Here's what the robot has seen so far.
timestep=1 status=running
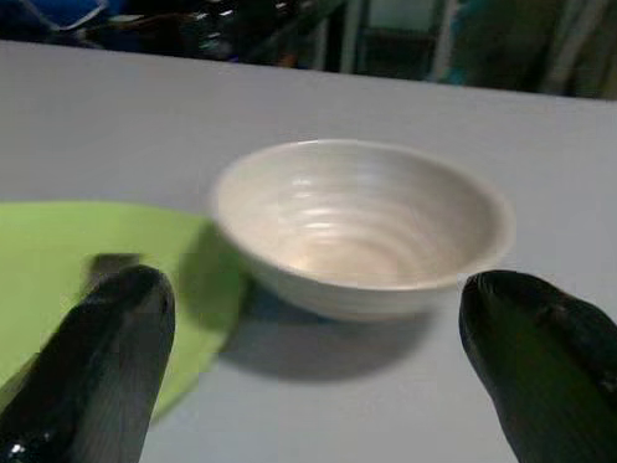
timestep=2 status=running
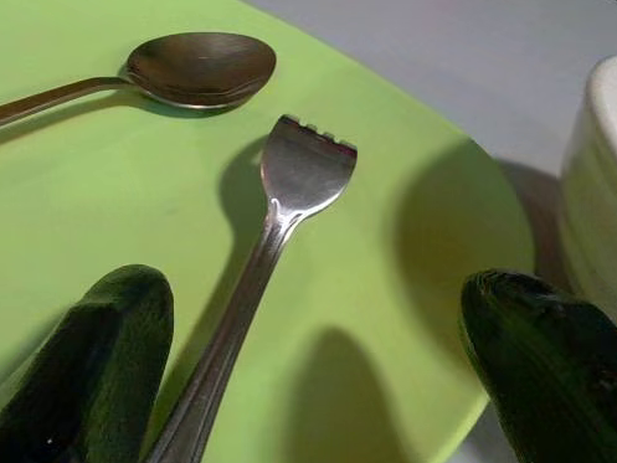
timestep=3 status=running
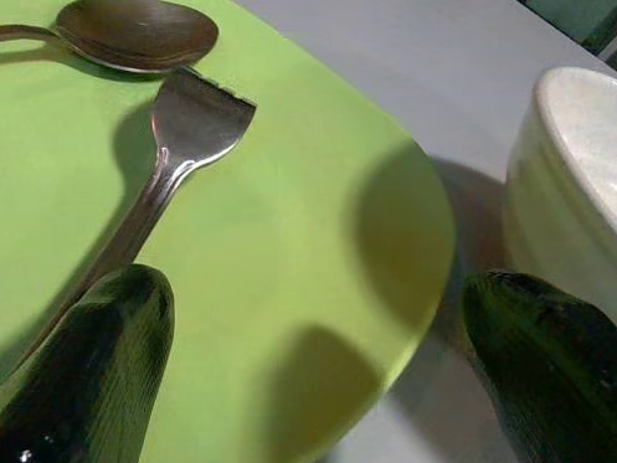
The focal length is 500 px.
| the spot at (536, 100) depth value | 131mm |
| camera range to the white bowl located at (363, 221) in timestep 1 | 316mm |
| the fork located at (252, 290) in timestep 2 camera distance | 114mm |
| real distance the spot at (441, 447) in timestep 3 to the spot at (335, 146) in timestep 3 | 95mm |
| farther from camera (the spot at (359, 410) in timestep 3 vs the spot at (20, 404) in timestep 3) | The spot at (359, 410) in timestep 3 |
